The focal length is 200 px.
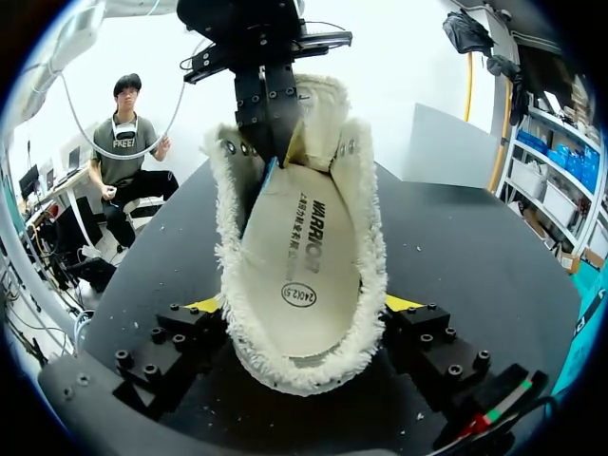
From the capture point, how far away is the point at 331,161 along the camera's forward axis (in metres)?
0.144

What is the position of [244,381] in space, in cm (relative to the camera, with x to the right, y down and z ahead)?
(-3.3, 8.3, 8.0)

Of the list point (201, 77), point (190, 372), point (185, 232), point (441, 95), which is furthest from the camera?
point (441, 95)

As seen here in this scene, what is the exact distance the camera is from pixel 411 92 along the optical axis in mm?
1123

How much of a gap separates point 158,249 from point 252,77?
17.7cm

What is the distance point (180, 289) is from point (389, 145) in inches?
15.25

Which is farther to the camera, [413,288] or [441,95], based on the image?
[441,95]

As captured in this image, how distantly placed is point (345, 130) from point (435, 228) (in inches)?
6.40

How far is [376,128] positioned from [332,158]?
307mm

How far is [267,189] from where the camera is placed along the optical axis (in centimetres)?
11.7

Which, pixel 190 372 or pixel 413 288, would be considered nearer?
pixel 190 372

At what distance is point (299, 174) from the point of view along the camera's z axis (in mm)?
137

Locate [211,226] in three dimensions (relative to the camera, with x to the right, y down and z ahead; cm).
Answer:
(-9.7, 0.0, 19.1)

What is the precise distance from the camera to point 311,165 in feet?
0.475

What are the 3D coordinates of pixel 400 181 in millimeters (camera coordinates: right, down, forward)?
(164, -76, 312)

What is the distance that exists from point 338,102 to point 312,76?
0.097ft

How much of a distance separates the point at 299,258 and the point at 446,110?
6.092ft

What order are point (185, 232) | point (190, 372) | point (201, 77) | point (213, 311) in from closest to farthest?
point (190, 372) → point (213, 311) → point (201, 77) → point (185, 232)

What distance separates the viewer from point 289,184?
0.127 metres

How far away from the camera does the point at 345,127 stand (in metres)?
0.123

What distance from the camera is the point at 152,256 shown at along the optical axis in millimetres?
149

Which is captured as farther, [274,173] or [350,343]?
[274,173]

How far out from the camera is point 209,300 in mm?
87
